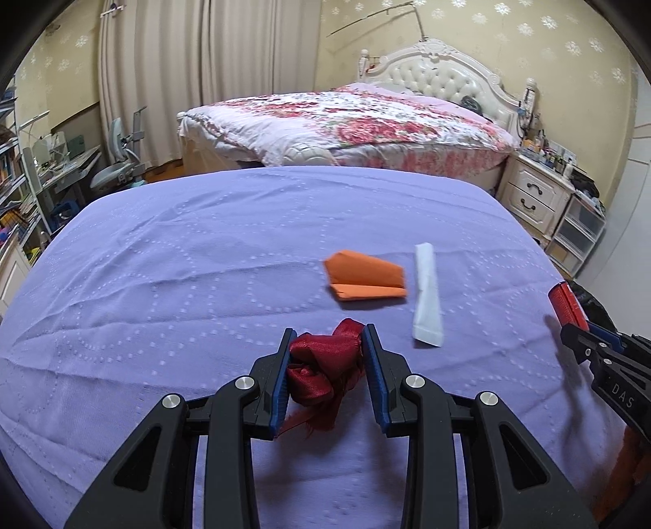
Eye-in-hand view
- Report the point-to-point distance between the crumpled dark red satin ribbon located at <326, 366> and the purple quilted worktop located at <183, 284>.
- 14.6 cm
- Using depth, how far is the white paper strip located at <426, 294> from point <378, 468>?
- 11.8 cm
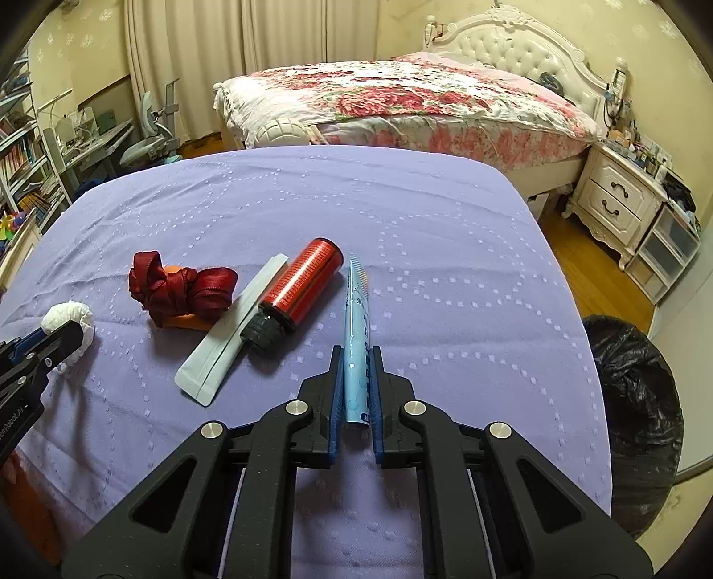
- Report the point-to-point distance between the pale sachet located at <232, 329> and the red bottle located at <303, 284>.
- 4.4 cm
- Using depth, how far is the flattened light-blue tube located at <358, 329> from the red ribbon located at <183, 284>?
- 8.9 cm
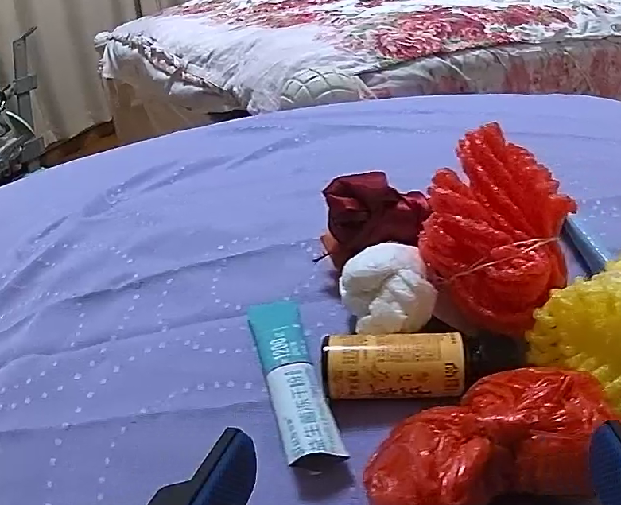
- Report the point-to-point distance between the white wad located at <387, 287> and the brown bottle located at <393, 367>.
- 3.3 cm
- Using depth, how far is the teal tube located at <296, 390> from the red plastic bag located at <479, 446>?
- 7.8 cm
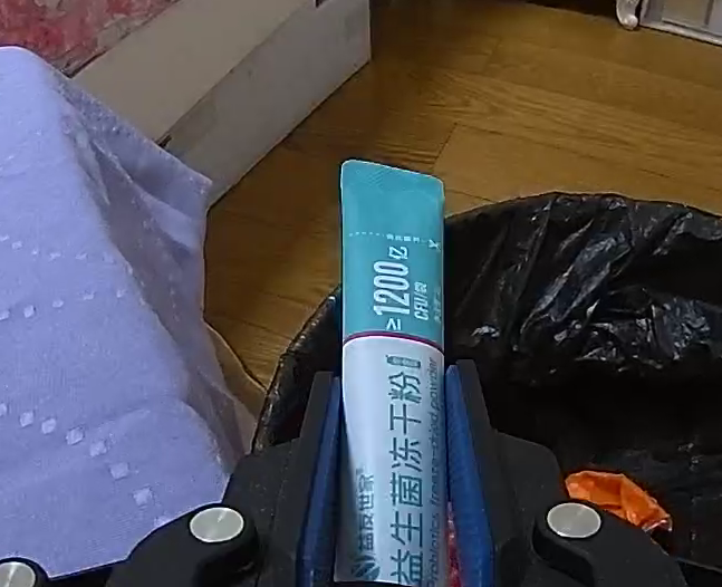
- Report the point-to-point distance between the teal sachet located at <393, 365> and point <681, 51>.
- 164.9 cm
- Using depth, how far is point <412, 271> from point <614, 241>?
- 20.1 cm
